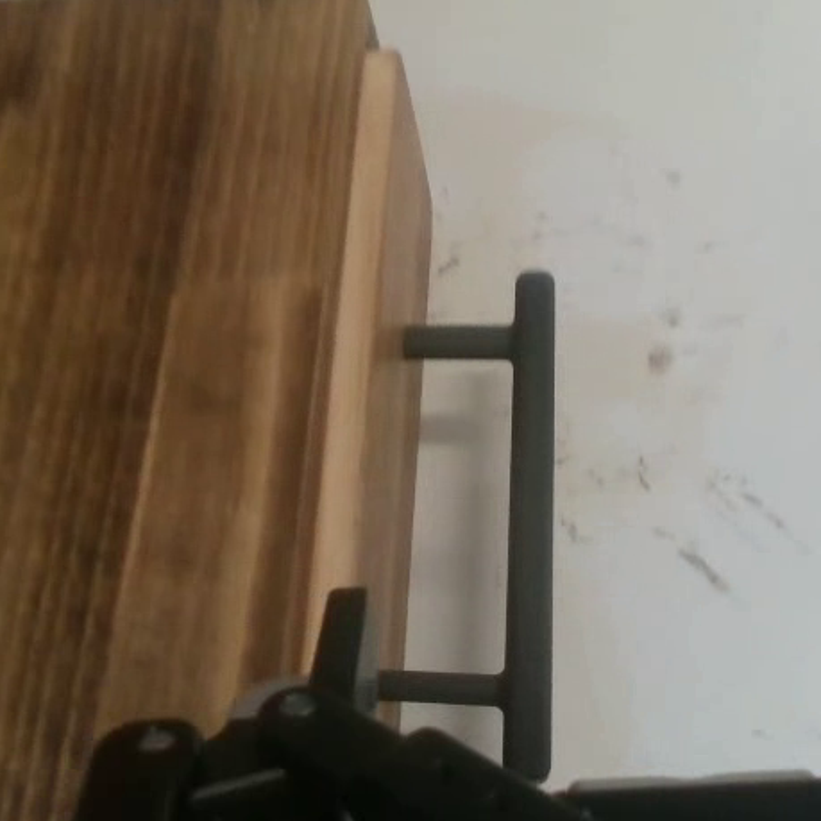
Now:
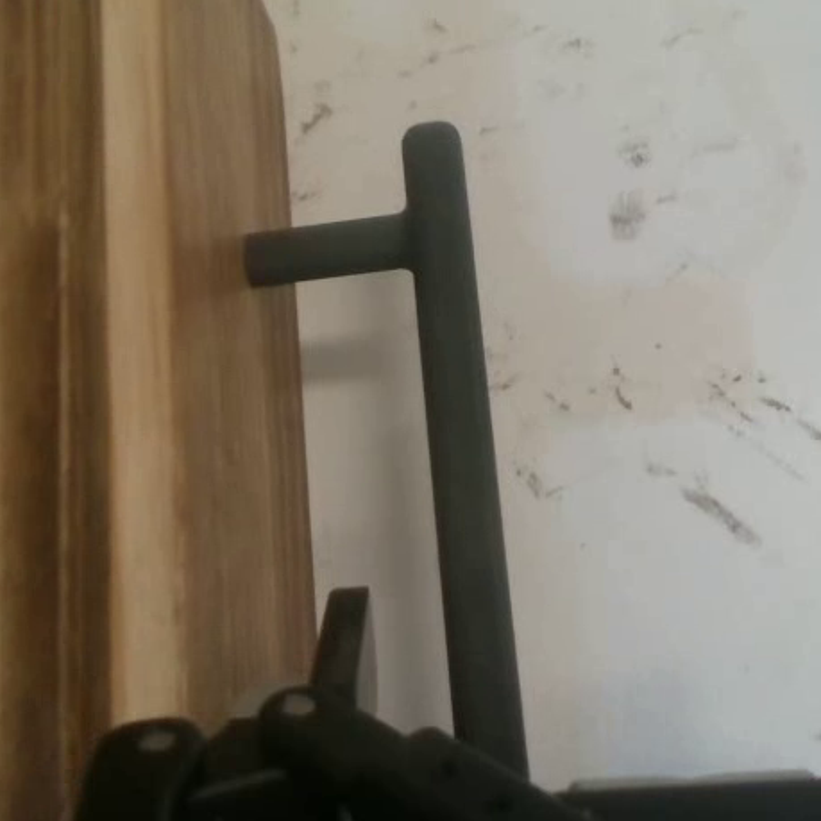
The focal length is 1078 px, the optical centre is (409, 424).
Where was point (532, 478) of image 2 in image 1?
[572, 528]
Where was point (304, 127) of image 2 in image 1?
[440, 270]
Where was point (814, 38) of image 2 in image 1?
[805, 257]
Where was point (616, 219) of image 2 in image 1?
[652, 360]
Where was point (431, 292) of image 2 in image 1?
[526, 378]
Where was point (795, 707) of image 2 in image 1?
[742, 709]
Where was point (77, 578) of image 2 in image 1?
[308, 487]
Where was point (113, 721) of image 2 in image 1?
[321, 568]
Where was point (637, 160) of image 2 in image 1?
[672, 322]
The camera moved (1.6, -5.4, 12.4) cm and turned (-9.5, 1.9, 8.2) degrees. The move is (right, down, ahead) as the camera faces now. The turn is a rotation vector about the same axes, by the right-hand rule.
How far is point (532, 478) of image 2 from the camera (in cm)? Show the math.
In image 1: (572, 528)
Lens distortion: small
Without the rotation = (572, 528) rotated by (9.5, -1.9, -8.2) degrees = (536, 328)
Disparity in y = 328 - 478 = -150 px
Pixels from centre = 328 - 424 = -96 px
Depth = (focal length * move down - pixels from centre * move ahead) / disparity = (1078 * (-5.4) - (-96) * 12.4) / (-150) = (-5821.2 - (-1190.4)) / (-150) = -4630.8 / (-150) = 30.9 cm
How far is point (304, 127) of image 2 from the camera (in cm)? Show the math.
In image 1: (440, 270)
Lens distortion: small
Without the rotation = (440, 270) rotated by (9.5, -1.9, -8.2) degrees = (369, 82)
Disparity in x = 369 - 304 = 65 px
Pixels from centre = 369 - 409 = -40 px
Depth = (focal length * move right - pixels from centre * move ahead) / disparity = (1078 * 1.6 - (-40) * 12.4) / 65 = (1724.8 - (-496)) / 65 = 2220.8 / 65 = 34.2 cm
